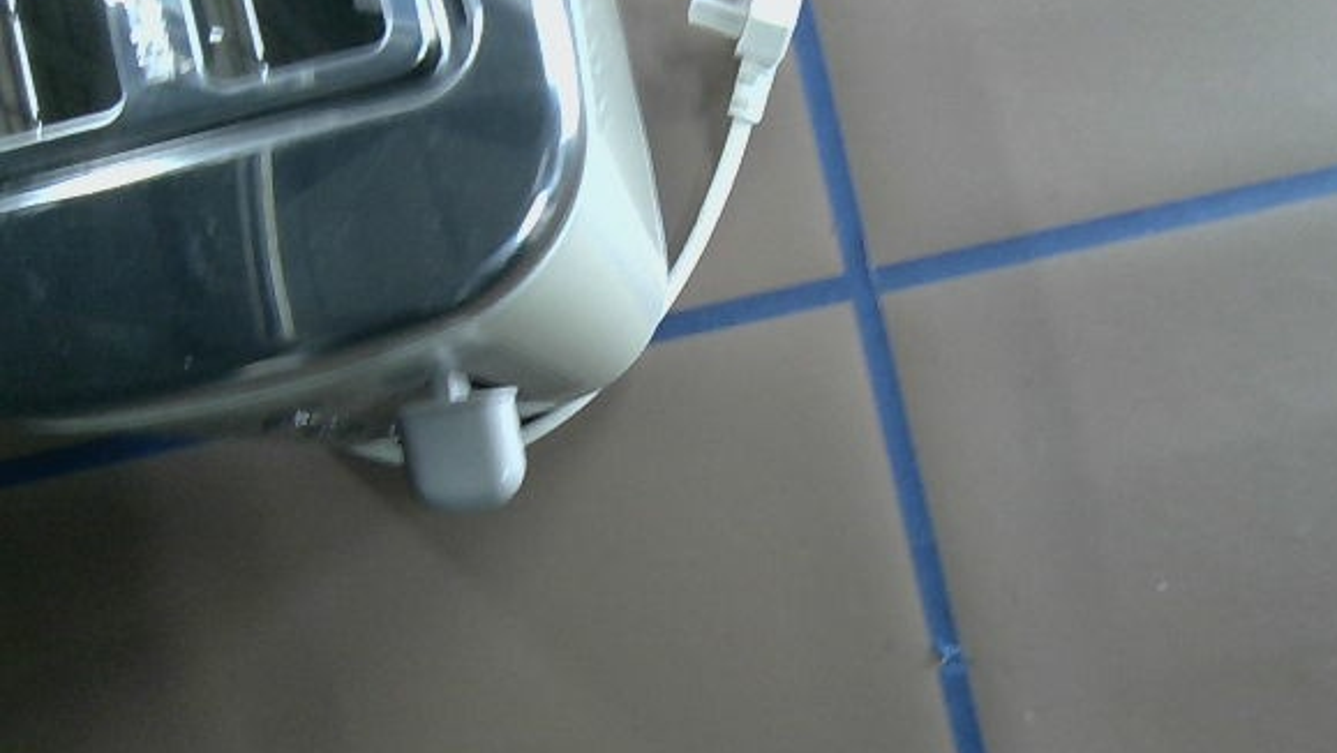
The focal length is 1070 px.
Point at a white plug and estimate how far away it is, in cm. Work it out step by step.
Location: (751, 10)
Opposite edges: (690, 17), (788, 42)
Apparent size = sqrt((788 - 690)^2 + (42 - 17)^2) = 101 px
Physical size: about 3.5 cm
Distance = focal length * physical size / apparent size = 1070 * 3.5 / 101 = 37.1 cm
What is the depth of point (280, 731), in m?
0.378
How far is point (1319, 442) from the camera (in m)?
0.371
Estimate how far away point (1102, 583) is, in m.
0.371
